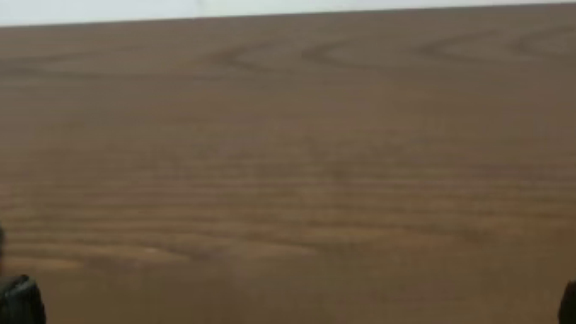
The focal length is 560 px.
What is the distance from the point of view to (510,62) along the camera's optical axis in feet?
1.64

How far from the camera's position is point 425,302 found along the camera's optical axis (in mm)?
297

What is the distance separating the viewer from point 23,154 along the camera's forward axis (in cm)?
41.0

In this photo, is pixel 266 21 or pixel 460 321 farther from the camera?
pixel 266 21

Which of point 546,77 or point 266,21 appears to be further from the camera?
point 266,21

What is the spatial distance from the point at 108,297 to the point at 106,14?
0.38 meters

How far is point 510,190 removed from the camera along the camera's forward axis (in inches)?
14.27

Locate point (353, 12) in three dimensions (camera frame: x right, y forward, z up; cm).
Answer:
(7.2, 59.7, 16.5)

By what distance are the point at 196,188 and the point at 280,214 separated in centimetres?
6.2

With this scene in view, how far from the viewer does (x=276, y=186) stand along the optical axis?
374 millimetres

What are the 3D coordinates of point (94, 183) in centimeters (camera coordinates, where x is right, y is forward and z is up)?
(-13.1, 38.3, -1.4)

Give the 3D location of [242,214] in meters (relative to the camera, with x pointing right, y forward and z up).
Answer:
(-0.028, 0.354, -0.032)

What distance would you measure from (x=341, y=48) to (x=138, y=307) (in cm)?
32.2

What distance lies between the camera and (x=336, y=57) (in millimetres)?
514

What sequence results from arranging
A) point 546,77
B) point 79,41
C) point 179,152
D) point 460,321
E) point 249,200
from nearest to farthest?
1. point 460,321
2. point 249,200
3. point 179,152
4. point 546,77
5. point 79,41

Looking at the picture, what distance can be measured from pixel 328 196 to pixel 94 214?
149mm

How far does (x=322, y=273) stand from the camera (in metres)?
0.32

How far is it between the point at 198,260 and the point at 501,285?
0.555 feet

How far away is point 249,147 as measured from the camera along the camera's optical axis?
0.41 meters

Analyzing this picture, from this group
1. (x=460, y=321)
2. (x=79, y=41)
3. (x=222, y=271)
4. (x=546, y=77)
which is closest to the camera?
(x=460, y=321)

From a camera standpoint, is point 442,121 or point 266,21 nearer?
point 442,121

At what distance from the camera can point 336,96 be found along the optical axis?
1.515ft

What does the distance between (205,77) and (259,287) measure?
23.9cm
